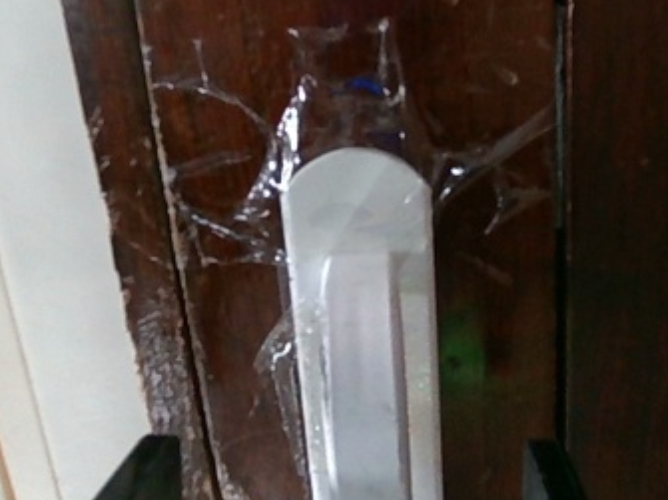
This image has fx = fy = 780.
Centering the claw on the handle means moving it 6 millimetres right and 24 millimetres up.
